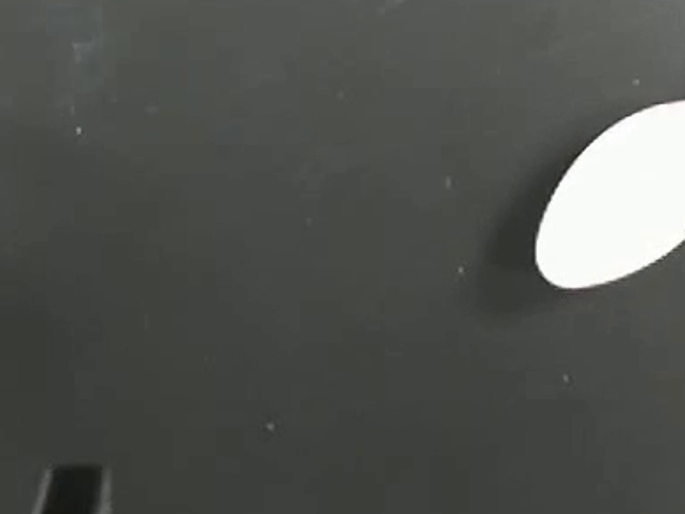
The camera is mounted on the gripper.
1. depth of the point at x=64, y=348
338 mm.
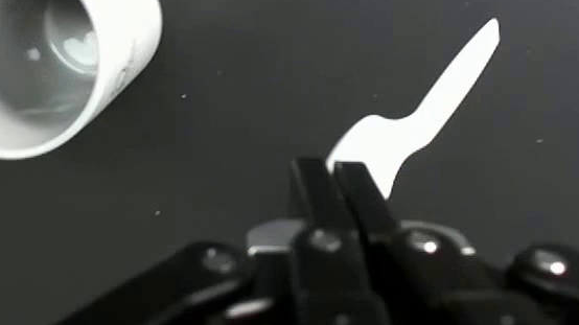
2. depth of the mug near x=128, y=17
321 mm.
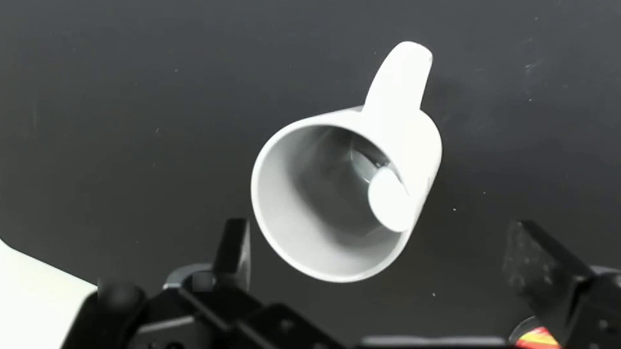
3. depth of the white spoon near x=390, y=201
226 mm.
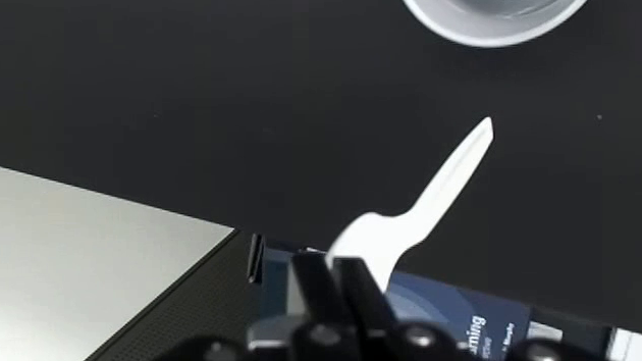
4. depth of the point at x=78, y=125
589 mm.
